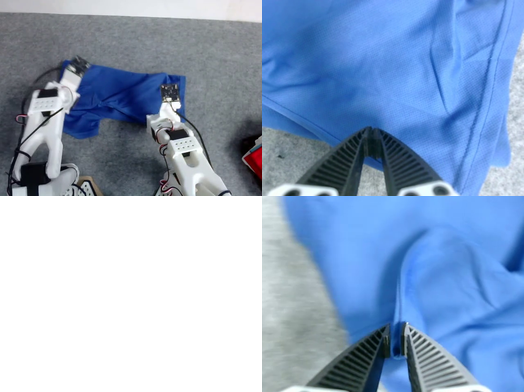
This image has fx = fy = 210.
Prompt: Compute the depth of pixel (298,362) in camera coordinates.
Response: 19.5 cm

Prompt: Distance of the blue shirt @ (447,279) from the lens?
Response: 14.3 cm

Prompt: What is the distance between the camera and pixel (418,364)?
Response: 8.9 cm

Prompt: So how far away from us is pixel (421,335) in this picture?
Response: 10.7 cm

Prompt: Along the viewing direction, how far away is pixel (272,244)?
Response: 18.8 cm

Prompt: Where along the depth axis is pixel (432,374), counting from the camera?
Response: 8.2 cm

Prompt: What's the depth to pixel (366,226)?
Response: 15.4 cm

